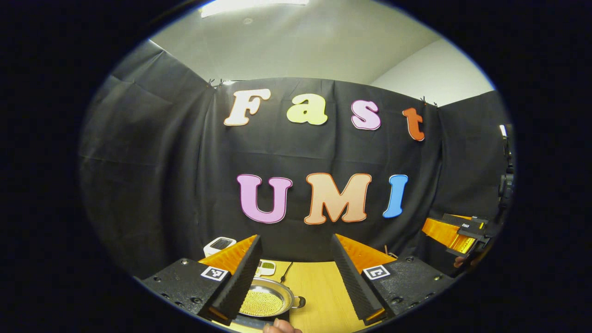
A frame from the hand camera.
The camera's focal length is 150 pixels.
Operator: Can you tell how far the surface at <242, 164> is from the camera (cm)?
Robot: 77.1 cm.
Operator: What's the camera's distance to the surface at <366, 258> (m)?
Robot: 0.082 m.
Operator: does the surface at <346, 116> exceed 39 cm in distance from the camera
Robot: Yep.
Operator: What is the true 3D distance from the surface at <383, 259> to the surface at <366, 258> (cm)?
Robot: 1.3 cm.
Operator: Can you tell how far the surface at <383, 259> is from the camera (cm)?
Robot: 7.5 cm.
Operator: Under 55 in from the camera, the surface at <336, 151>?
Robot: Yep.
